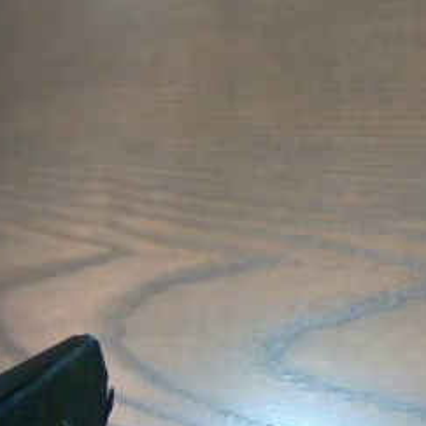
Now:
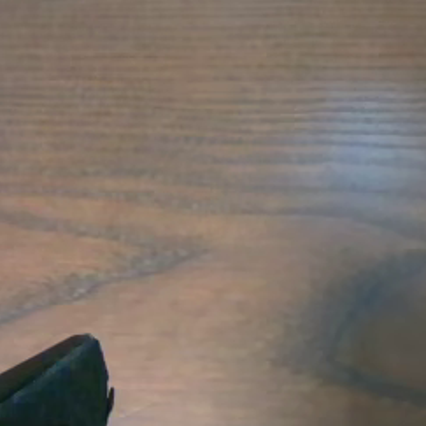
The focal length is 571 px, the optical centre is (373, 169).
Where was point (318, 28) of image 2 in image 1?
out of view
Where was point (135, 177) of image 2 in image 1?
[420, 220]
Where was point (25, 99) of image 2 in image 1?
[333, 153]
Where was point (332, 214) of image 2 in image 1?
out of view
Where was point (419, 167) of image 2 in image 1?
out of view
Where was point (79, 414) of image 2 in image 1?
on the gripper
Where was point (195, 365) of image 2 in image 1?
out of view
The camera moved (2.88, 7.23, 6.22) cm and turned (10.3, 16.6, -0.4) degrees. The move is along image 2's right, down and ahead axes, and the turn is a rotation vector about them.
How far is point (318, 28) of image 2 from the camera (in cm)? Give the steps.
Same point in image 1: out of view, so can't triangulate
Depth ≈ 23.8 cm
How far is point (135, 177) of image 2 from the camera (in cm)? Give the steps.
Same point in image 1: (420, 220)
Lens distortion: small
With the camera's turn undone = (420, 220) rotated by (-10.3, -16.6, 0.4) degrees = (250, 329)
Parallax in y = 329 − 177 = 152 px
Pixels from centre = 329 − 169 = 160 px
Depth = (focal length × move down − pixels from centre × move ahead) / parallax = (571 × 7.23 − 160 × 6.22) / 152 = (4128.33 − 995.2) / 152 = 3133.13 / 152 = 20.6 cm
